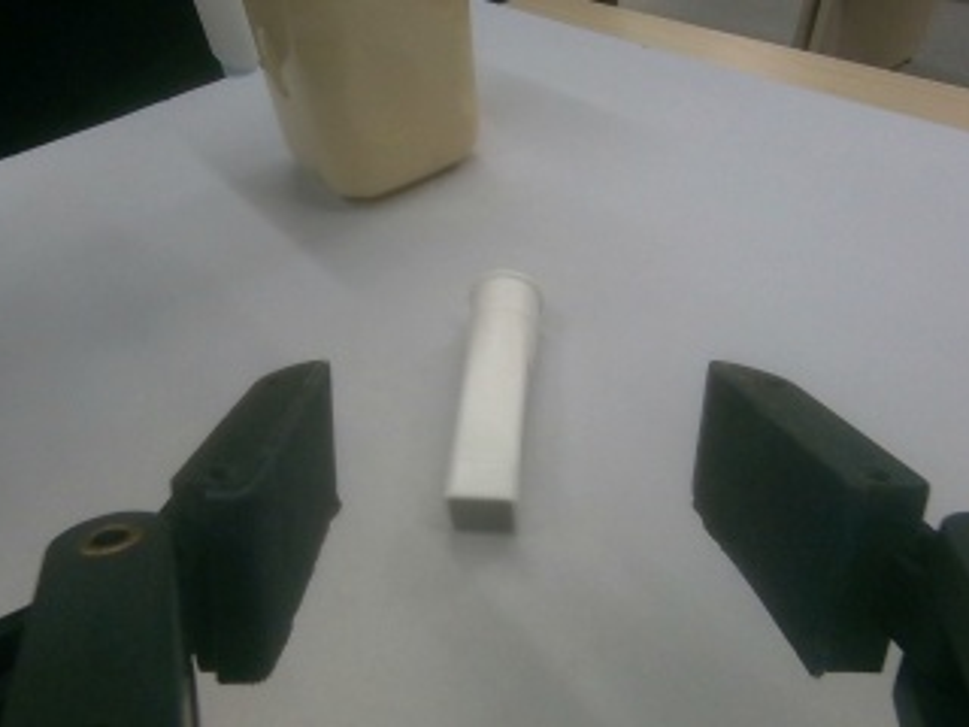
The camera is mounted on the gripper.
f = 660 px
Please work out how wide the cap is. Round it.
Roughly 2 centimetres.
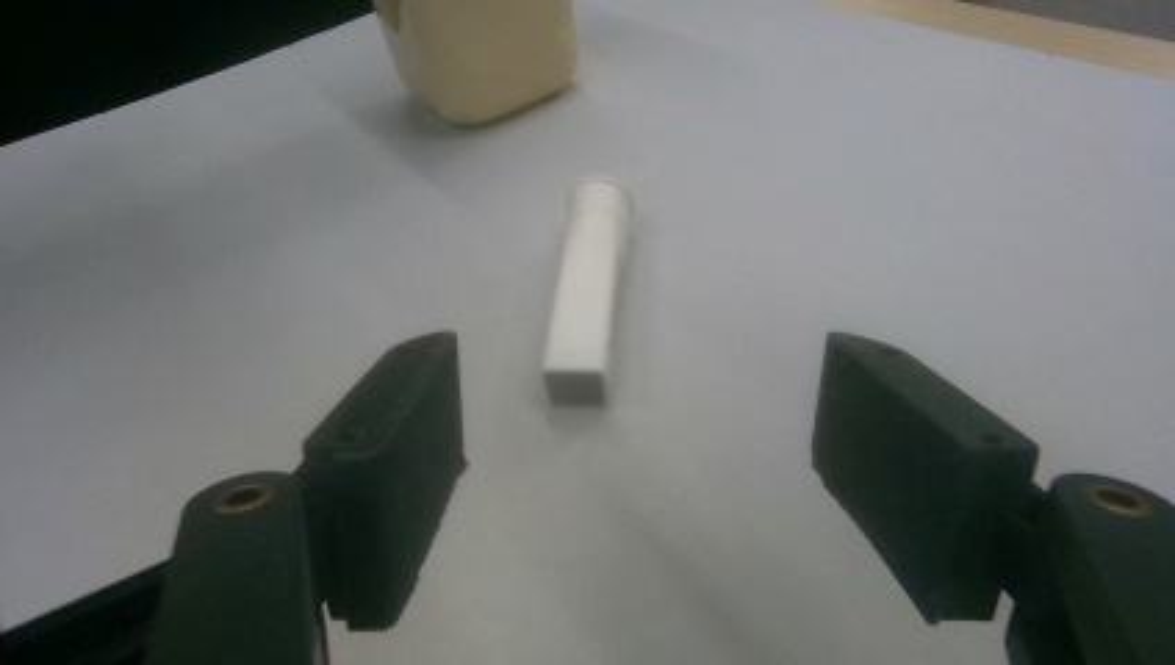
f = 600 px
Please work out how wide the short white cap is. Round it.
Roughly 2 centimetres.
